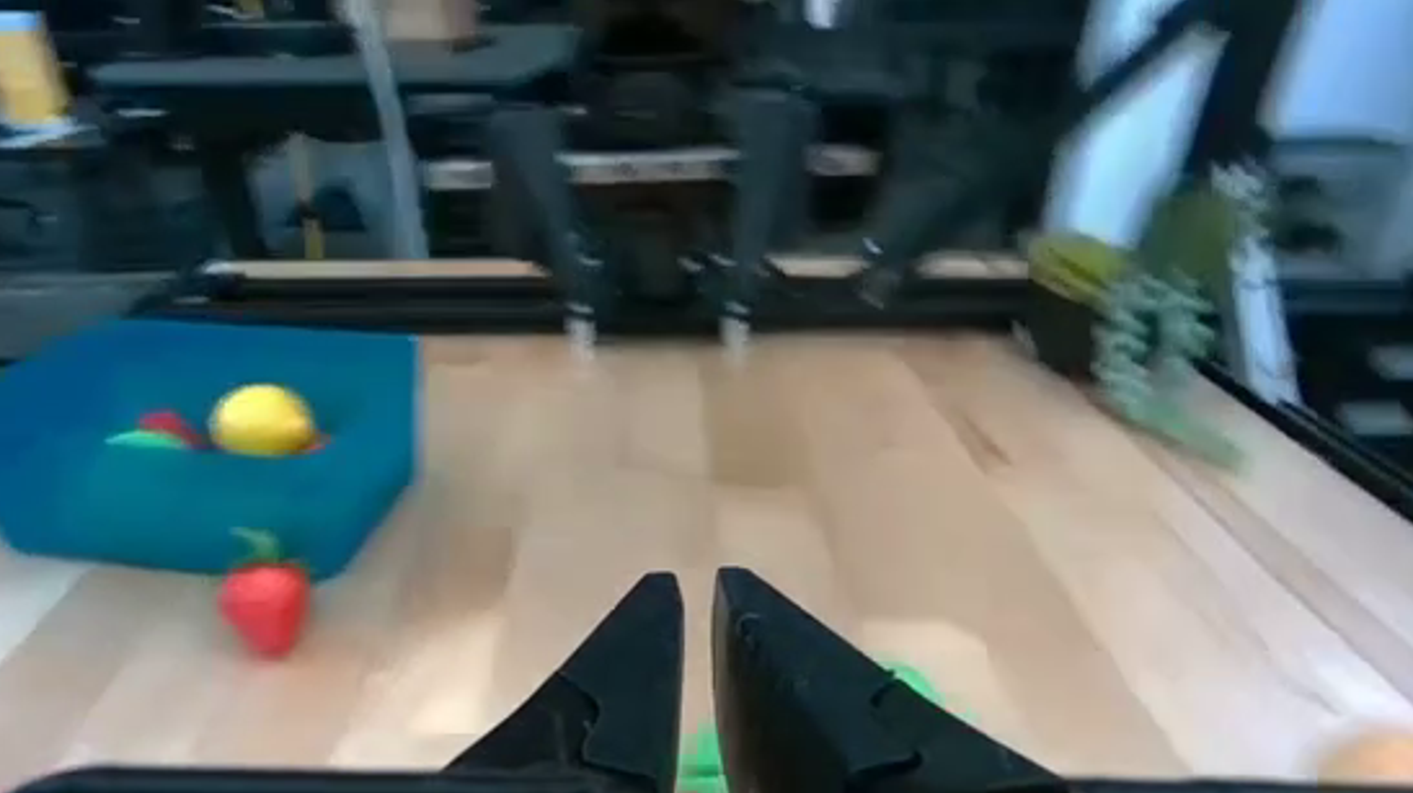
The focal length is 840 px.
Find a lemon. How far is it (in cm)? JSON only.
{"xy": [262, 424], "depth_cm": 40.5}
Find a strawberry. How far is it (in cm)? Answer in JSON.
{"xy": [267, 582], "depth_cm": 31.1}
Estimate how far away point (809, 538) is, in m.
0.379
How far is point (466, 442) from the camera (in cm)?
45.7
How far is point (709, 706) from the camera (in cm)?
29.3
